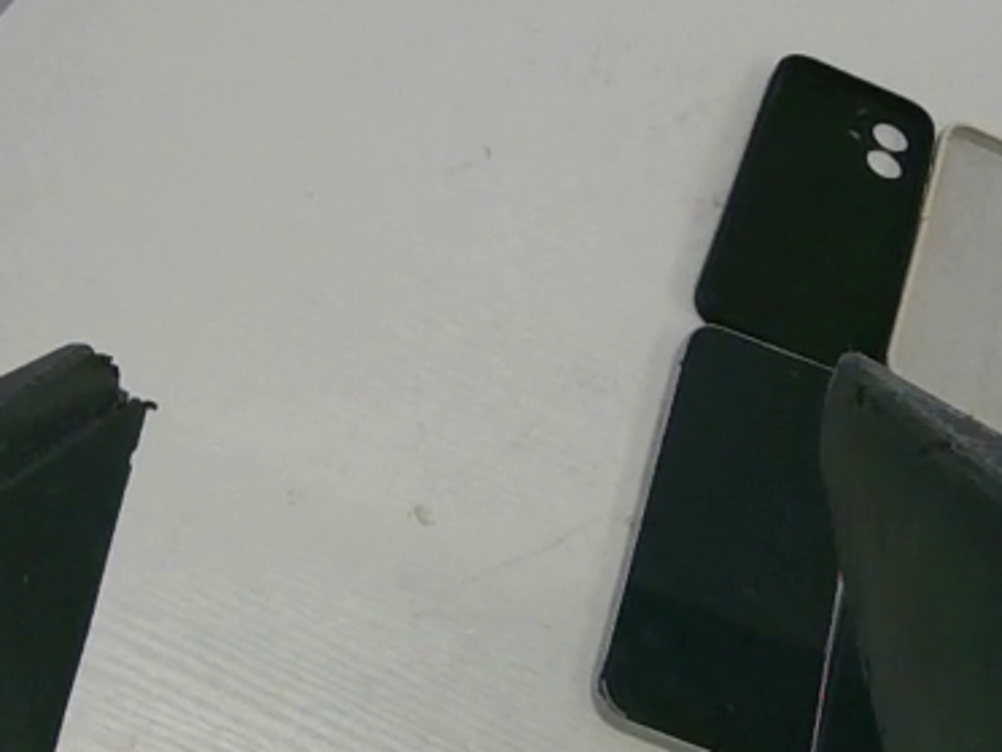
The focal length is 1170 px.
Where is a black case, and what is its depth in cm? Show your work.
Pixel: (820, 211)
Edges: (733, 181), (911, 244)
Apparent span = √((911 − 733)² + (244 − 181)²) = 189 px
True span ≈ 7.8 cm
Distance from the camera = focal length × true span ÷ apparent span = 1170 × 7.8 ÷ 189 = 48.3 cm
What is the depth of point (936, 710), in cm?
10.6
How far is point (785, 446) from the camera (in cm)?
41.0
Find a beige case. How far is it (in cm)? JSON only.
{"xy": [997, 278], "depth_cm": 48.4}
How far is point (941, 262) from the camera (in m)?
0.483
